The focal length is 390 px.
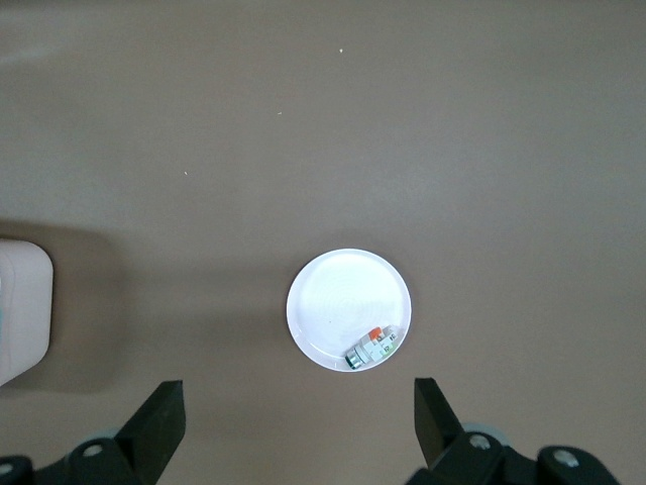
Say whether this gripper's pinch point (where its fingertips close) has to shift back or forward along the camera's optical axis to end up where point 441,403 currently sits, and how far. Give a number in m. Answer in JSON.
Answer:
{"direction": "back", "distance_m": 0.037}

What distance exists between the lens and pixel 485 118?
1.888 feet

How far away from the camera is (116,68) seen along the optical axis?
58.0cm

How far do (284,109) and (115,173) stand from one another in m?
0.273

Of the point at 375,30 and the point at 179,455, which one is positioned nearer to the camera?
the point at 375,30

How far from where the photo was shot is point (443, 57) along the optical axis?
0.572 m

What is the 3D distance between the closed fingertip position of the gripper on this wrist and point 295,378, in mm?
462

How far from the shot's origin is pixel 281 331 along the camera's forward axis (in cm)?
59.8

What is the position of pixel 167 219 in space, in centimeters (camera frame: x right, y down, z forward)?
(-24.0, -3.7, 59.1)

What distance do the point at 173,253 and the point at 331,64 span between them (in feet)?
1.213

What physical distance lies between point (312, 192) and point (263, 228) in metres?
0.091

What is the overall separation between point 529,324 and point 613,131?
0.312 metres

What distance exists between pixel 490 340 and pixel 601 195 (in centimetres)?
27.2

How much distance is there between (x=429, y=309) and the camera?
59.1cm

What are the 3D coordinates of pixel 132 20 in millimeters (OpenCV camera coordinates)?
(-287, -333, 576)

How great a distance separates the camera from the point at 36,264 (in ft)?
1.811

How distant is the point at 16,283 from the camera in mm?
502

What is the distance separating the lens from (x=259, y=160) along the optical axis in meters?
0.584

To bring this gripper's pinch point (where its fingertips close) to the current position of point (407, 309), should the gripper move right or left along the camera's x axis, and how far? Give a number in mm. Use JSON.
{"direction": "right", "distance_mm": 133}

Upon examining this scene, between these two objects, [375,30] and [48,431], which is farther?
[48,431]

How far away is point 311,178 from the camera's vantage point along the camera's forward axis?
1.917ft

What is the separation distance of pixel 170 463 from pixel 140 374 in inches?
5.87

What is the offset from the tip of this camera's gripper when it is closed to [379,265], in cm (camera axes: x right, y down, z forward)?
(9.0, -2.9, 41.6)

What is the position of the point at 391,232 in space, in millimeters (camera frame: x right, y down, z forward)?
(99, -17, 587)
